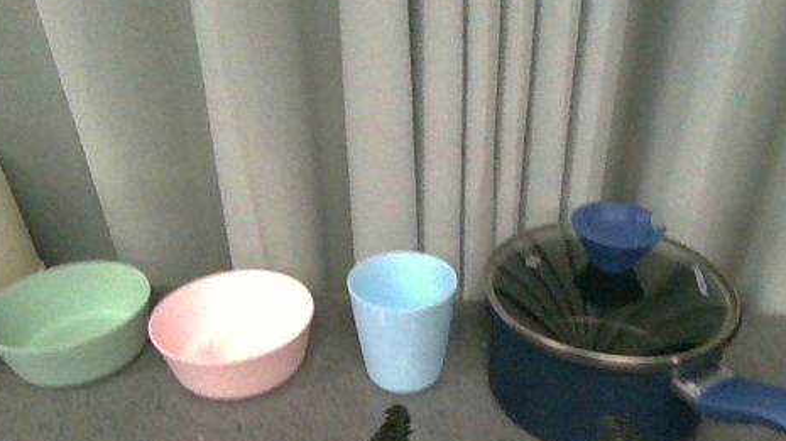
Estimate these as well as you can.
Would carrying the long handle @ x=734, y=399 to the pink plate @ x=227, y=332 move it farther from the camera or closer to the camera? farther
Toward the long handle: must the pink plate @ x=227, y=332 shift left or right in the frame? right
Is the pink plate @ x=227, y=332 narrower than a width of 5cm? no
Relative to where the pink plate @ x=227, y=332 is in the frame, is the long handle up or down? down
